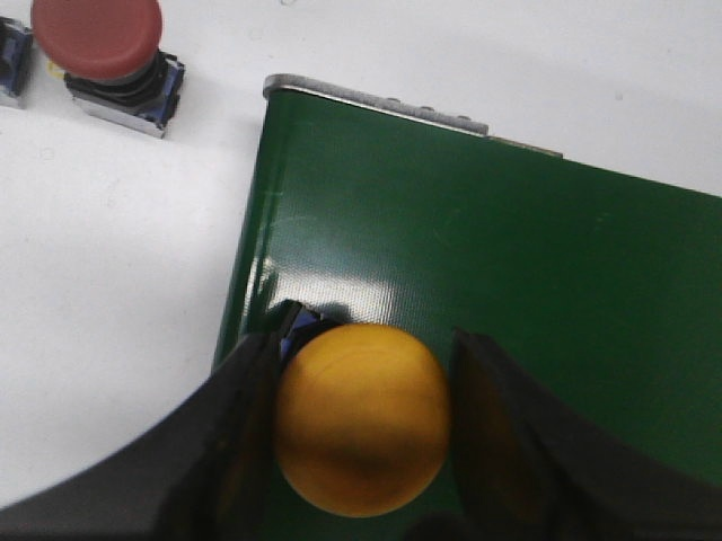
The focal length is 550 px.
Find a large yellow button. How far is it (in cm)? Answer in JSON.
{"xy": [364, 405], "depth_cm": 11.3}
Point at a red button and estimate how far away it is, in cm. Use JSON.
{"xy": [102, 40], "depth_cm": 17.1}
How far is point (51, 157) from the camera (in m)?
0.234
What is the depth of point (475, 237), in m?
0.198
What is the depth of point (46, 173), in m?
0.233
